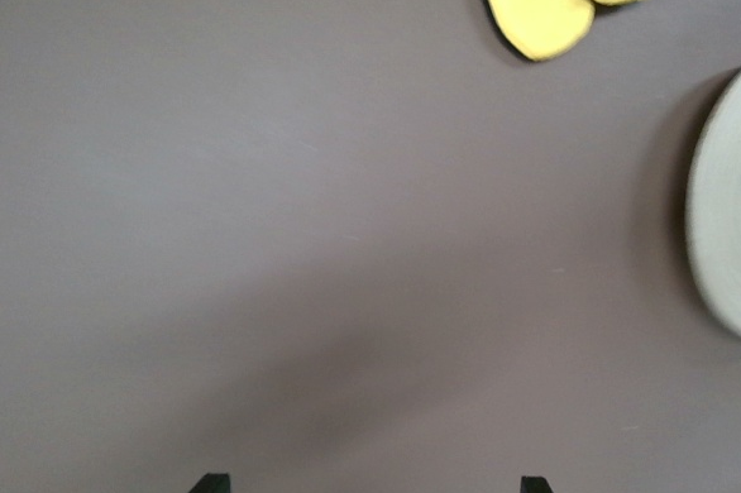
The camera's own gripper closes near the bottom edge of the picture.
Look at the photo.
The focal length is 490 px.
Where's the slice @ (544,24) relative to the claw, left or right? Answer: Looks like right.
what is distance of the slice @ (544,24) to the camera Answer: Approximately 0.393 m.
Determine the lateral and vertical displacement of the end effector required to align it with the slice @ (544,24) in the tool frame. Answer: Move the gripper 0.120 m right and 0.265 m up.
